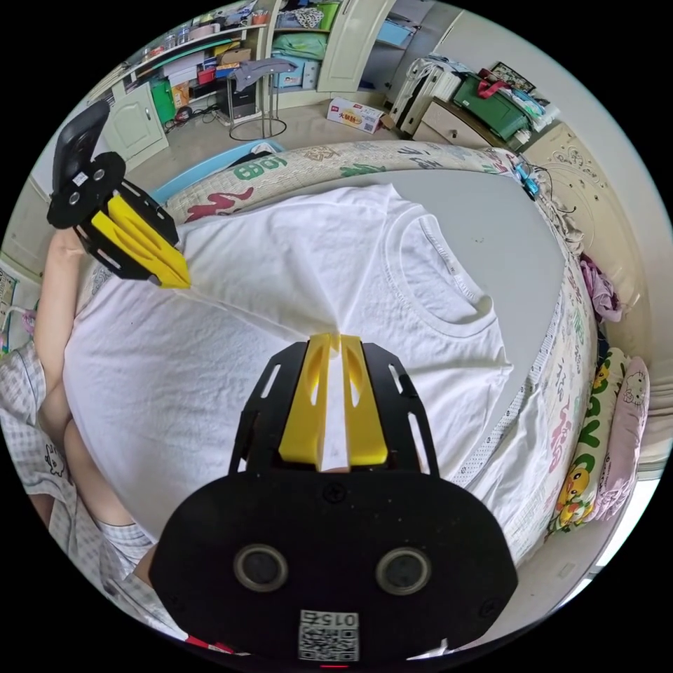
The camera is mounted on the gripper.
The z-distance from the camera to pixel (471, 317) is 0.233 m.
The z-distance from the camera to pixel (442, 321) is 0.227 m.
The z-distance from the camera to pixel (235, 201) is 0.223 m.
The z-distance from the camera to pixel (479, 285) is 0.259 m.
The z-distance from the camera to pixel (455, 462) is 0.202 m.
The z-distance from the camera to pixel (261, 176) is 0.238 m.
